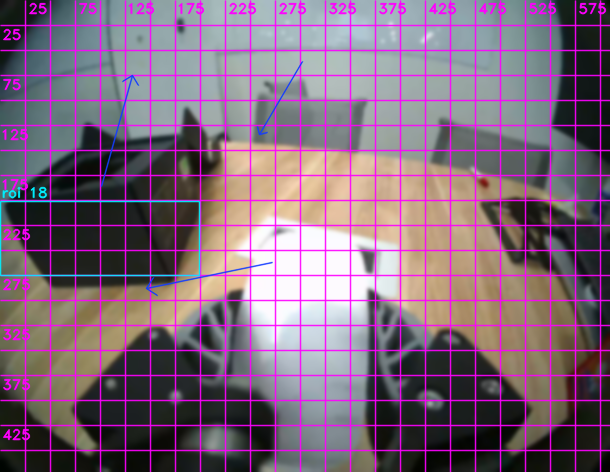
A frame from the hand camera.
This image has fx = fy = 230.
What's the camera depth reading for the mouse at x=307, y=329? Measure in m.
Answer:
~0.089 m.
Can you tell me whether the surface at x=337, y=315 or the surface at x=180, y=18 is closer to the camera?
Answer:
The surface at x=337, y=315.
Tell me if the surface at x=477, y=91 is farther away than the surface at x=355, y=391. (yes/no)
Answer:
Yes.
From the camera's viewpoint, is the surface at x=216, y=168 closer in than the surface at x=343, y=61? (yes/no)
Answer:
Yes.
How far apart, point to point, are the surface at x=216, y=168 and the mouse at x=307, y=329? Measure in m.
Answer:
~0.663 m.
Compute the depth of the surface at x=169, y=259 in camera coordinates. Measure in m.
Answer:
~0.300 m.
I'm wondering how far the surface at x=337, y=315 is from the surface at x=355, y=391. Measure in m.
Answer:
~0.030 m.
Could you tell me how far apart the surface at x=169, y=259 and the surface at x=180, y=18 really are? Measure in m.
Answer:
~2.546 m.
